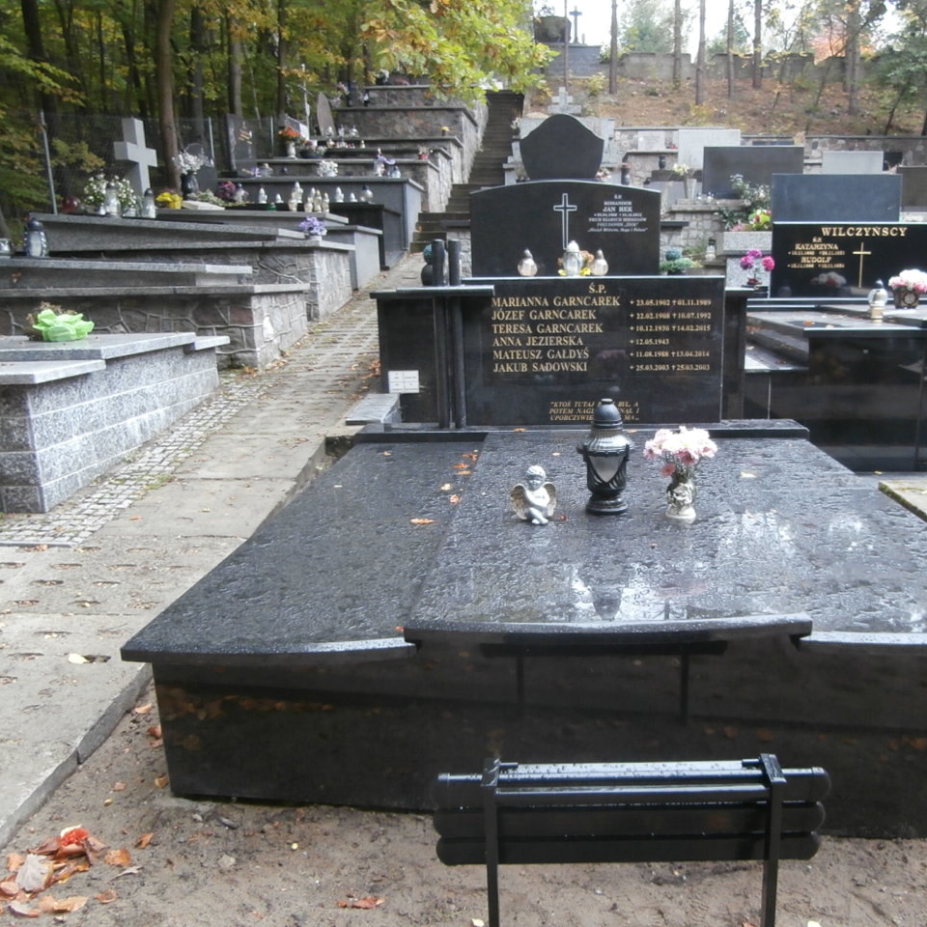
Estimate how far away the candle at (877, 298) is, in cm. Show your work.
Endpoints: (882, 281), (871, 320)
Physical size ≈ 25.6 cm
Size in the image = sqrt((882 - 871)^2 + (320 - 281)^2) = 41 px
Focal length ≈ 860 px
Depth = focal length * physical size / size in the image = 860 * 25.6 / 41 = 537.0 cm
